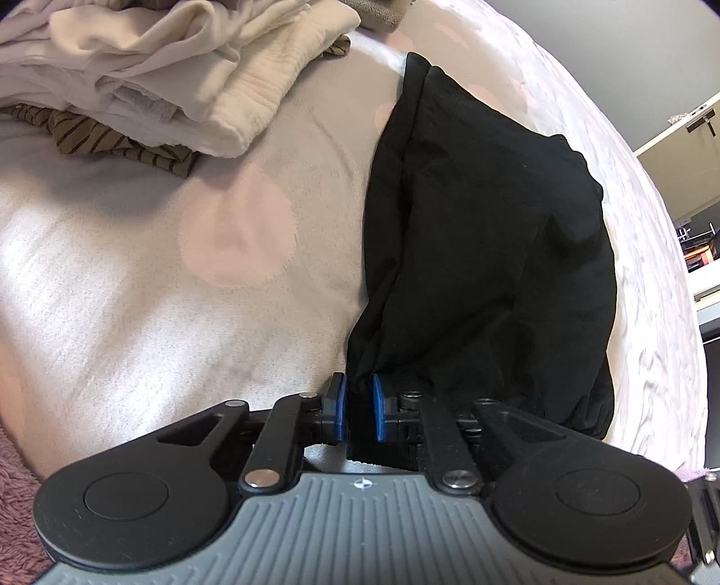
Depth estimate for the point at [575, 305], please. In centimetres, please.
about 22.9 cm
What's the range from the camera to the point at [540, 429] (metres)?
about 0.073 m
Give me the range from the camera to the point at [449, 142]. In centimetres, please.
about 24.1 cm
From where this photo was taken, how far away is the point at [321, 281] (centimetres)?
about 17.7 cm
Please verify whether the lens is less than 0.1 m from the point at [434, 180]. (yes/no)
no
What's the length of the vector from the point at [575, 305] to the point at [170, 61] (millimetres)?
about 297 mm
